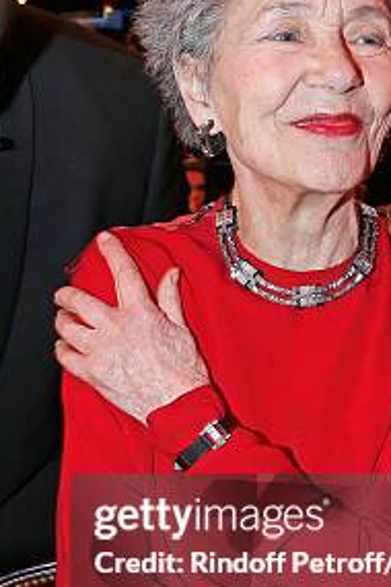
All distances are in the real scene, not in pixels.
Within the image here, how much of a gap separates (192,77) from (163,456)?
42 centimetres

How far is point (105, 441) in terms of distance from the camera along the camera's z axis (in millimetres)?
1115

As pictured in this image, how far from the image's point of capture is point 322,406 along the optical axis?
1.18m

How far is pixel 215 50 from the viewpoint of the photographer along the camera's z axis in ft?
3.87

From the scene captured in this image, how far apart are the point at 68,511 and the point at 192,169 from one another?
14.7 feet

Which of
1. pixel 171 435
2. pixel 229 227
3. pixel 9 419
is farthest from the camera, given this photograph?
pixel 9 419

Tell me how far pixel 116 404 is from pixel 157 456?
72 mm

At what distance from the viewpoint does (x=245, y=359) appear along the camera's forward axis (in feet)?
3.88

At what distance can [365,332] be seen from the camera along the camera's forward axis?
3.92ft

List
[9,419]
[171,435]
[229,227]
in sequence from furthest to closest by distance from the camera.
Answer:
[9,419] → [229,227] → [171,435]

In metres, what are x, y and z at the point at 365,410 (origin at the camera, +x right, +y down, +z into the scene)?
(0.18, 0.13, 1.18)

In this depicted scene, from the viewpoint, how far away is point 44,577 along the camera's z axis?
1.50 metres

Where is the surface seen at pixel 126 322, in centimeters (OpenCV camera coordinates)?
(-7, 3, 112)

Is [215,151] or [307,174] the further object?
[215,151]

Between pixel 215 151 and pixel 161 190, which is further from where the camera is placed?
pixel 161 190

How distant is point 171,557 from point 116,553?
0.19ft

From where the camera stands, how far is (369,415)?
1179 mm

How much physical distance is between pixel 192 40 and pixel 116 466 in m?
0.46

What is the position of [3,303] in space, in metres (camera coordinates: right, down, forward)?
(-0.28, 0.02, 1.61)

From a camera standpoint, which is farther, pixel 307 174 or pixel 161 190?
pixel 161 190

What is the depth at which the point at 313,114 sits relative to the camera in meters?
1.12

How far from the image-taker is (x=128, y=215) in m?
1.72

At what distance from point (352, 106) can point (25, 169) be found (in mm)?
641
